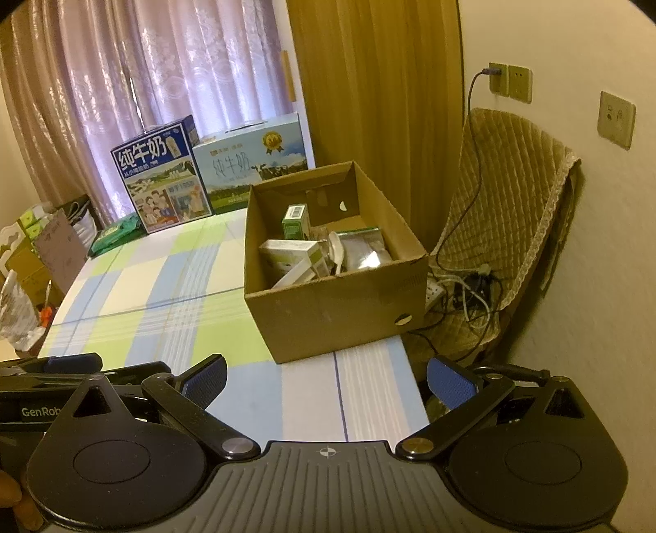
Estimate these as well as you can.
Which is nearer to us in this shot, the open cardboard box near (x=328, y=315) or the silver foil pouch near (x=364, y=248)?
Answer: the open cardboard box
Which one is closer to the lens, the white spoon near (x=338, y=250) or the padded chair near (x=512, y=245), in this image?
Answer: the white spoon
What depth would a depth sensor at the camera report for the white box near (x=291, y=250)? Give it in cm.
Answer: 44.6 centimetres
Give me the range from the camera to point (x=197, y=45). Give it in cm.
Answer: 112.3 centimetres
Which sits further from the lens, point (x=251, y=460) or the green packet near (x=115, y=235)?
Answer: the green packet near (x=115, y=235)
